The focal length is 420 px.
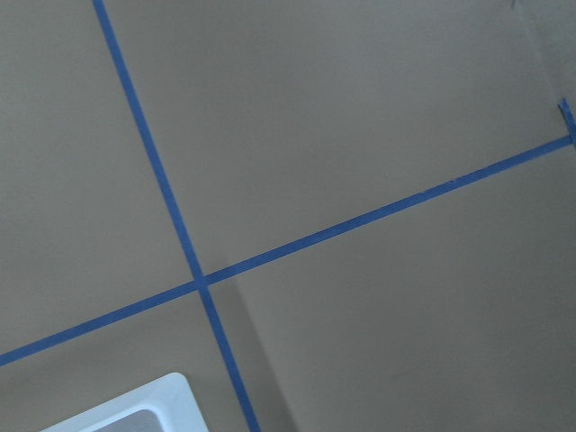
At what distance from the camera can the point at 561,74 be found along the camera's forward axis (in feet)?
1.381

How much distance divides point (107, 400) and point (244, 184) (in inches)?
9.57

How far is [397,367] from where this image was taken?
0.406m

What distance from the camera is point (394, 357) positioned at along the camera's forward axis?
0.407 meters

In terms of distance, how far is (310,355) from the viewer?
15.93 inches

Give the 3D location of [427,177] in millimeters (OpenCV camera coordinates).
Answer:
(138, -40, 414)

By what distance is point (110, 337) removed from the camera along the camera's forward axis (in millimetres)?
400

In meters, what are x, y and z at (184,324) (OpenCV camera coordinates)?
(-0.100, 0.102, 0.403)

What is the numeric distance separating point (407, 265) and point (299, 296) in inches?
4.33

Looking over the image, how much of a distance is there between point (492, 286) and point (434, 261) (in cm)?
6.3

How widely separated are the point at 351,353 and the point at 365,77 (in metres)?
0.271

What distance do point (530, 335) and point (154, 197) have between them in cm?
39.2

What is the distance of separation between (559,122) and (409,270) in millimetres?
213

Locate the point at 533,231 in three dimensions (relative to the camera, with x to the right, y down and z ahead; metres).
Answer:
(0.243, 0.013, 0.415)

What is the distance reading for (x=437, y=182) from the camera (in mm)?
414

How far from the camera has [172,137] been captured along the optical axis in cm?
40.9

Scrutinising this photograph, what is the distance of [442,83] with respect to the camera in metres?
0.418

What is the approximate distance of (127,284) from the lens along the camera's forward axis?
0.403 meters
